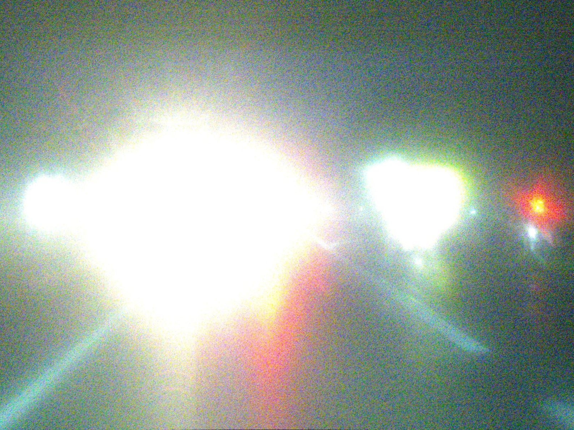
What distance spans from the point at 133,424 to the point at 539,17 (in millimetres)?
18622

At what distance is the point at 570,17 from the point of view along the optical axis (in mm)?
24623

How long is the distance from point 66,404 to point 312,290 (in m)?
15.5

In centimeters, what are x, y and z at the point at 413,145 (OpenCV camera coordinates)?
(594, -324, 5787)

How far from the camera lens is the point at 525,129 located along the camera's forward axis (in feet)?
188

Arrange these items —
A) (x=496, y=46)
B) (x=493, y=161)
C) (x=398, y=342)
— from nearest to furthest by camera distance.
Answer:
(x=496, y=46) < (x=398, y=342) < (x=493, y=161)

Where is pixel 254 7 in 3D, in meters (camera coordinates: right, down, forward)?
(-0.64, -4.01, 23.88)

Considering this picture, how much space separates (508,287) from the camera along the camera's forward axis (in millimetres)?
57248

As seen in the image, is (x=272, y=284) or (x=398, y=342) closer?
(x=272, y=284)

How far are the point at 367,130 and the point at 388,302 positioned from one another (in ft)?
39.7

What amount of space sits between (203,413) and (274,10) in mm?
16368

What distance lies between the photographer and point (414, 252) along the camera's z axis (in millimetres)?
52790

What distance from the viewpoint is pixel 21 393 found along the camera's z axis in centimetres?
880

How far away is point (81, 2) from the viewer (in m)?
24.9

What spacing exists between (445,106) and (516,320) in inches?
411

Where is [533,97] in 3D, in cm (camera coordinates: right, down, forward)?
(1137, -538, 5696)

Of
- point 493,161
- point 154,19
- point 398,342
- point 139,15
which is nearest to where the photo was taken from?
point 139,15

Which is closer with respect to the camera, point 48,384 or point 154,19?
point 48,384

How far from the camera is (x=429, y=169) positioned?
5777cm

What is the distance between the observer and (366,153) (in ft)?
218

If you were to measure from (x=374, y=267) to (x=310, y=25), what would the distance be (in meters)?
32.7

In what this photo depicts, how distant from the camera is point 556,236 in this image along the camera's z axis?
40.5 metres

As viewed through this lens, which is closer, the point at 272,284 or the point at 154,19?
the point at 272,284
